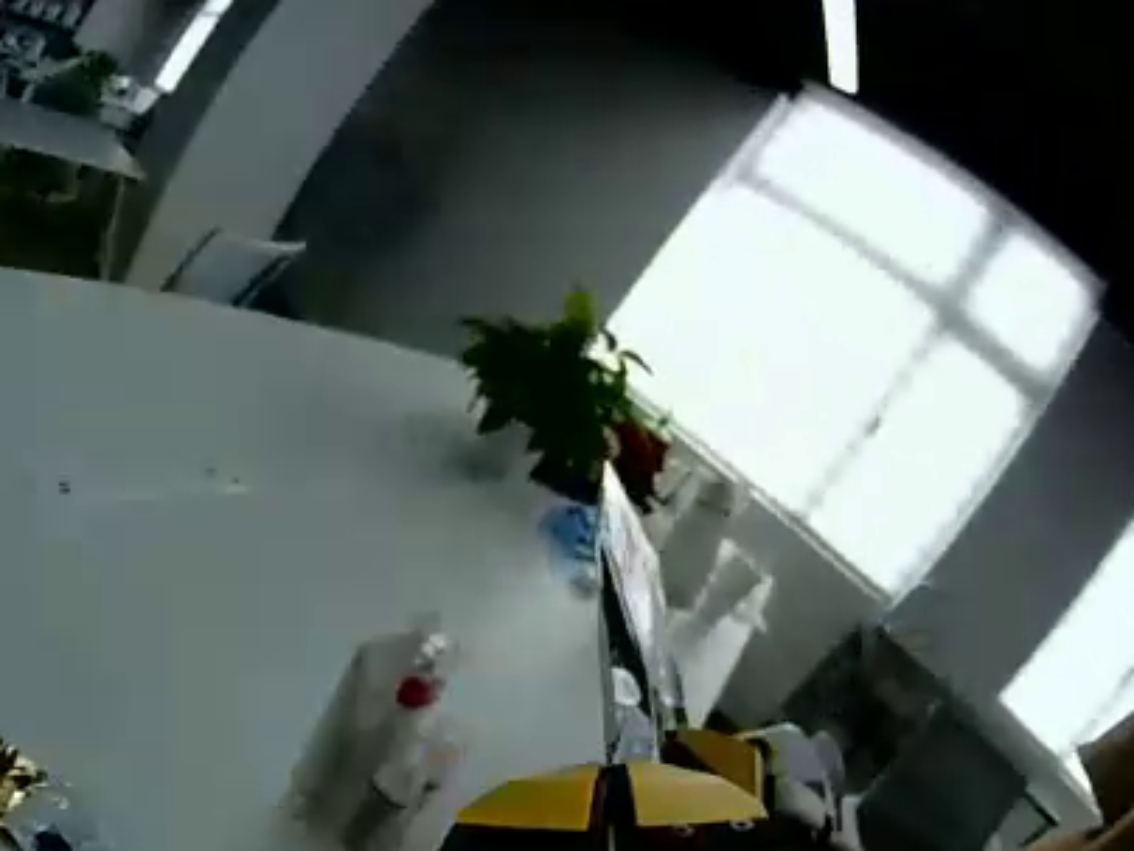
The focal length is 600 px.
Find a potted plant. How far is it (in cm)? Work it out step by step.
Position in the image: (551, 380)
Endpoints: (482, 432), (629, 393)
Size in pixels = sqrt((629 - 482)^2 + (432 - 393)^2) = 152 px
True size: about 29.2 cm
Distance from the camera = focal length * true size / size in pixels = 600 * 29.2 / 152 = 115.3 cm
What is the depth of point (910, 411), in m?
2.14
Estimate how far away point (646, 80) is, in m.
2.26
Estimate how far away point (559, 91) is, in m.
2.39
